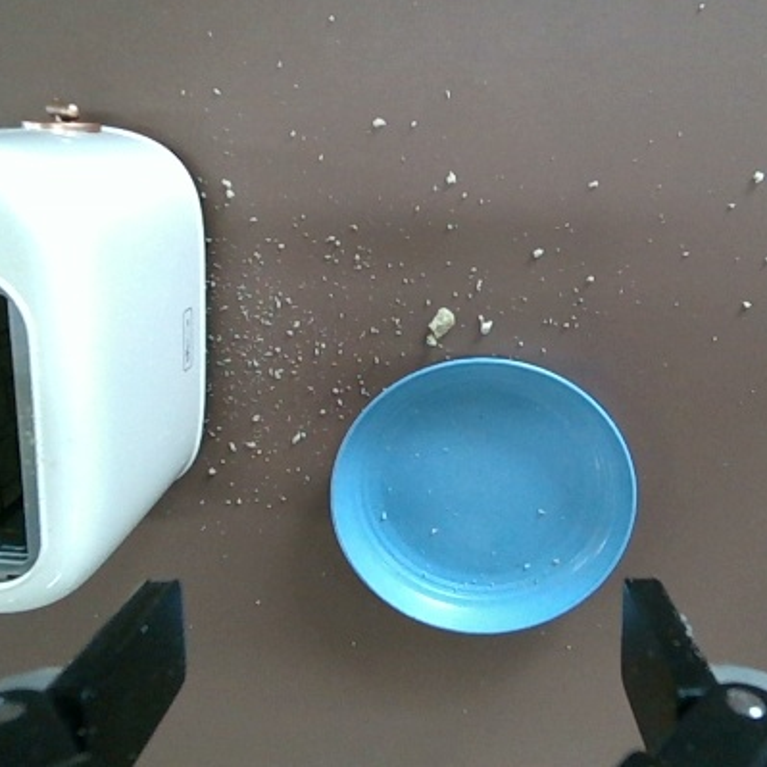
**Is the blue plate at (487, 493) placed to the right of the hand?
(A) Yes (B) No**
A

**quick one: does the blue plate at (487, 493) move right or left to get to the toaster at (43, 247)?
(A) left (B) right**
A

**With respect to the blue plate at (487, 493), where is the toaster at (43, 247) in depth from the camera: farther or closer?
(A) closer (B) farther**
A

**Which vertical image direction gets the gripper out of the way of the toaster at (43, 247)?
(A) up (B) down**
B

**On the screen, to get to the blue plate at (487, 493), which vertical direction does the toaster at (43, 247) need to take?
(A) up (B) down**
B

